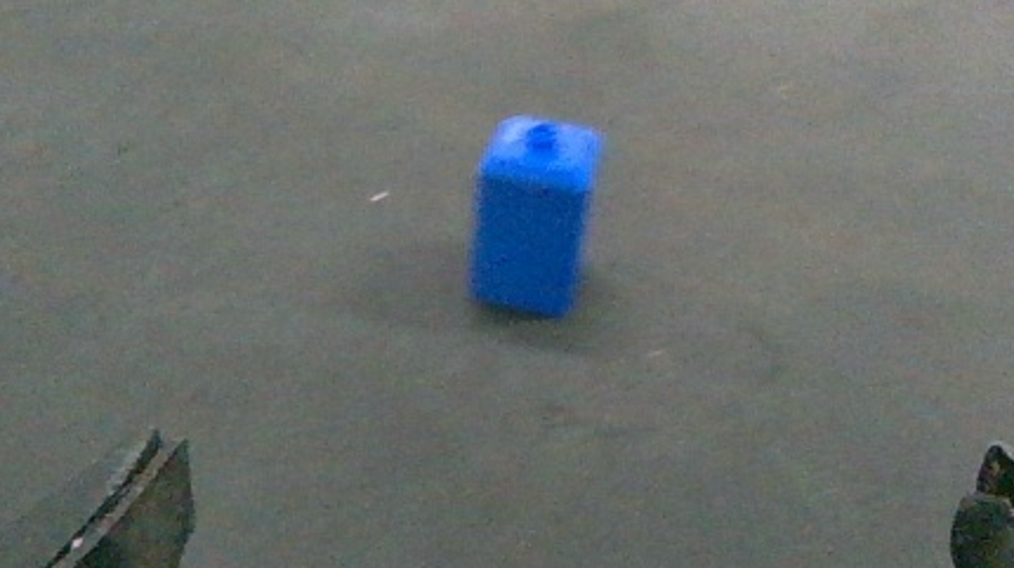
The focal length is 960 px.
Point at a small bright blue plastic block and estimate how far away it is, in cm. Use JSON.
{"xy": [538, 168], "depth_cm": 38.1}
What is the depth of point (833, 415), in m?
0.378
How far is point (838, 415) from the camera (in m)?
0.379
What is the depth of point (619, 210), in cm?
48.9
